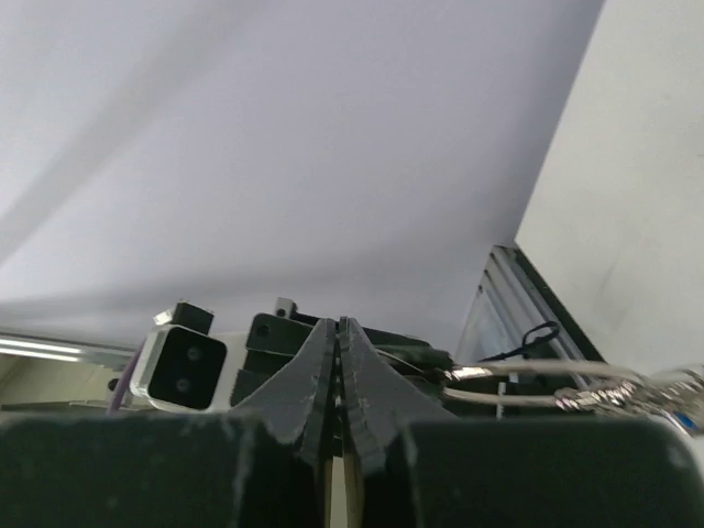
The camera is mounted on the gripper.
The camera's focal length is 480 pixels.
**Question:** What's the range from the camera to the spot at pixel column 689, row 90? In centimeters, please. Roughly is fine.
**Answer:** 38

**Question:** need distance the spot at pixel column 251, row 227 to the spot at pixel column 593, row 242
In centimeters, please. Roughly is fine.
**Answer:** 45

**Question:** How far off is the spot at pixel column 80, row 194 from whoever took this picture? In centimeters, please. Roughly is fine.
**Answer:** 67

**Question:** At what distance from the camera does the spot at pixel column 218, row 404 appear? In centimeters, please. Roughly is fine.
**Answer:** 26

